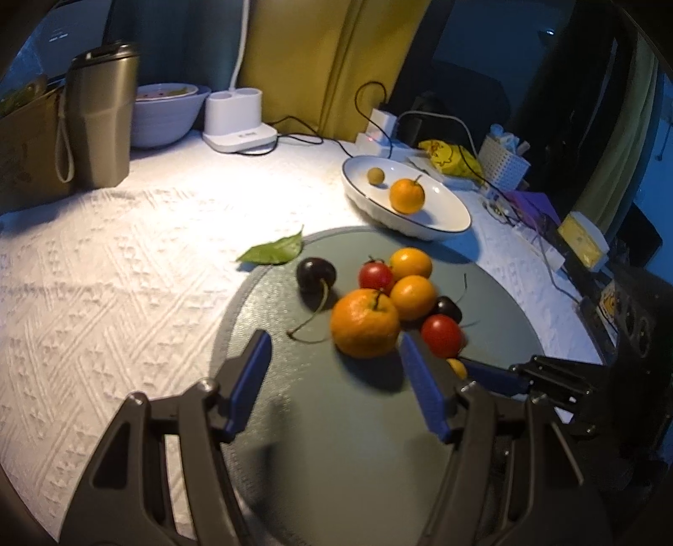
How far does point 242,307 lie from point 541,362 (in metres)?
0.215

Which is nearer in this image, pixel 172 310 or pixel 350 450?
pixel 350 450

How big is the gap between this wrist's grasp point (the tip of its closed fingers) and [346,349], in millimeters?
20

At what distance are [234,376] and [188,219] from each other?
0.572 feet

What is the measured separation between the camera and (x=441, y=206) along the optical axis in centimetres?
33.0

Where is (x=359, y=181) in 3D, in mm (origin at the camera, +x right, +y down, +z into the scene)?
(33, -117, 318)

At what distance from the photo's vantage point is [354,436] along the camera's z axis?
0.405ft

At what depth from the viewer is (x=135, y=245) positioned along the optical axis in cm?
16.4

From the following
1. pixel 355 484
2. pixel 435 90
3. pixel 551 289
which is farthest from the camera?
pixel 435 90

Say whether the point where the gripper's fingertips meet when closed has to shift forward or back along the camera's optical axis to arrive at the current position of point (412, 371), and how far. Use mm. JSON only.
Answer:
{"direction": "back", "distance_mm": 32}

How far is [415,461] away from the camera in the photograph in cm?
11.8

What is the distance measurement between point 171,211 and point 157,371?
151 millimetres

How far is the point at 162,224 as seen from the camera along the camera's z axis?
18.8 centimetres

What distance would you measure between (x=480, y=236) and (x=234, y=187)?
1.105ft

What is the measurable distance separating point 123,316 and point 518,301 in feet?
1.273

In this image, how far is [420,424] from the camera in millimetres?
136

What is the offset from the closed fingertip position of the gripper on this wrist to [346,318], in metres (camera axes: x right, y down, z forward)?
(0.007, -0.008, 0.013)

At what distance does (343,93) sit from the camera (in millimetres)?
371

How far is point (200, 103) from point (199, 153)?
7.5 cm

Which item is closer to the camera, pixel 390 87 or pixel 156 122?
pixel 156 122

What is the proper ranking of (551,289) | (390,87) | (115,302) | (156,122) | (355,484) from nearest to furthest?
(355,484), (115,302), (156,122), (551,289), (390,87)

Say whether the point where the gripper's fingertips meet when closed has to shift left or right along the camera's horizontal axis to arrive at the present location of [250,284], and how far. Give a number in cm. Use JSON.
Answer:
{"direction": "left", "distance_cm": 5.8}

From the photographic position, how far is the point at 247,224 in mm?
219

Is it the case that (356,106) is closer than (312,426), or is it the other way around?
(312,426)

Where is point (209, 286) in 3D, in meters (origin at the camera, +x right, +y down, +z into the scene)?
(-0.087, 0.010, 0.165)

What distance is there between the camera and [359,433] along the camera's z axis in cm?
12.6

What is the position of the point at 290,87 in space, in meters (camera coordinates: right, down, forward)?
(-0.071, -0.302, 0.339)
